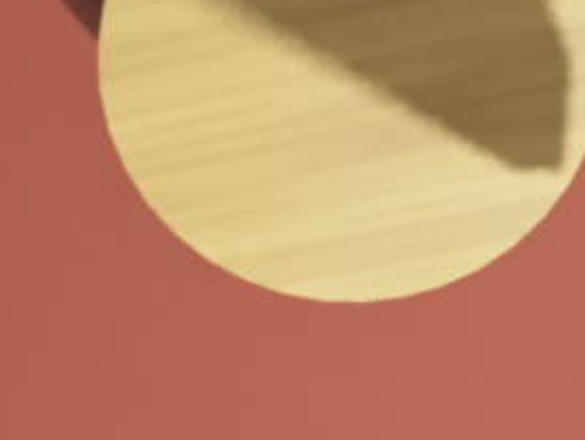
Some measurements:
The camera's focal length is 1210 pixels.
distance the surface at (x=437, y=241) and the cylinder at (x=351, y=47) Answer: 0.8 inches
how far is it the surface at (x=143, y=14) to the surface at (x=259, y=16) Answer: 0.4 inches
The cylinder at (x=351, y=47) — depth? Answer: 4.2 inches
